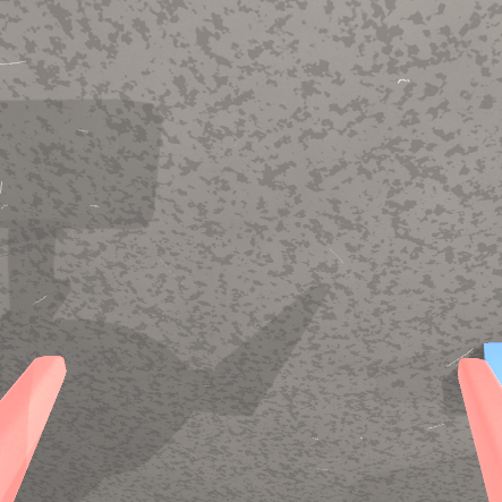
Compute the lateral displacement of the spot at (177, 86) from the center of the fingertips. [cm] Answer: It comes to 3 cm left.
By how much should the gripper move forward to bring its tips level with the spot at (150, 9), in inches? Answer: It's 3 in.
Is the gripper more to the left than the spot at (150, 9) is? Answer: no
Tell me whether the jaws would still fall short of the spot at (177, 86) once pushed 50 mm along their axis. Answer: yes
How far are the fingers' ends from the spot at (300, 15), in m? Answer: 0.10 m.
